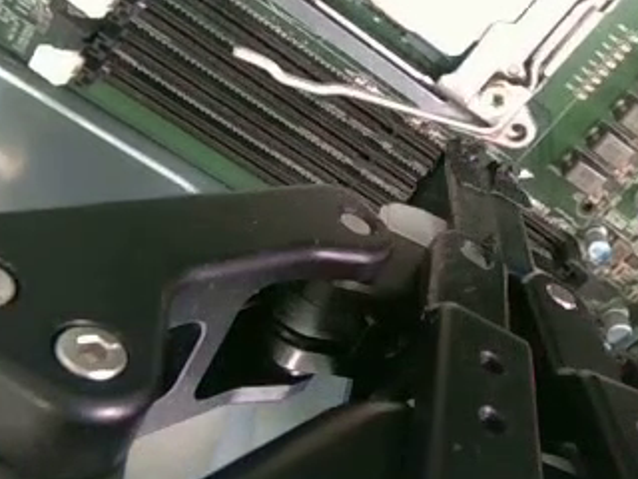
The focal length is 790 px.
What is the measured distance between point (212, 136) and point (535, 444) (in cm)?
15.5

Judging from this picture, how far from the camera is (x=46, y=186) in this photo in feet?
0.729

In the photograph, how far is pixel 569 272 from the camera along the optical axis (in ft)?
0.708

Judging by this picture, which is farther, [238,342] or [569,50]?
[569,50]

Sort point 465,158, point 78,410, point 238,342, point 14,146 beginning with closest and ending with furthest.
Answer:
point 78,410 → point 238,342 → point 465,158 → point 14,146

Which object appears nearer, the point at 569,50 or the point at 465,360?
the point at 465,360

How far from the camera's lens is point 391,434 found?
0.083 metres

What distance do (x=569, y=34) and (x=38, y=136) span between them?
138 mm

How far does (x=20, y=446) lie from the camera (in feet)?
0.228

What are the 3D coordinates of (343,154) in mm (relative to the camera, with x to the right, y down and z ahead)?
(7, -23, 218)

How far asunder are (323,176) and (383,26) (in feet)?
0.150

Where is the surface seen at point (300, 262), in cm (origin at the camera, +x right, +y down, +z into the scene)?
(-0.2, 0.3, 10.0)

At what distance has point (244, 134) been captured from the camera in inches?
8.68

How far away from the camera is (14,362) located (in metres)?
0.069

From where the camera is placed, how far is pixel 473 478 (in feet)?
0.236

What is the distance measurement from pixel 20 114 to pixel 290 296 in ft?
0.439

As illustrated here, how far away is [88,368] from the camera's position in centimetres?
7.1

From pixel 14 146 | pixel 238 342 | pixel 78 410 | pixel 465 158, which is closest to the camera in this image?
pixel 78 410

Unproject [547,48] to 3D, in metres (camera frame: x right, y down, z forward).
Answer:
(0.057, -0.047, 0.192)

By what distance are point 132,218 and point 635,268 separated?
0.180 m

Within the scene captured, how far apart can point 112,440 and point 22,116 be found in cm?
16.1

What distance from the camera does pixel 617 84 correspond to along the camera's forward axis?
200mm

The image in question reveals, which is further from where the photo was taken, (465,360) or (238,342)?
(238,342)
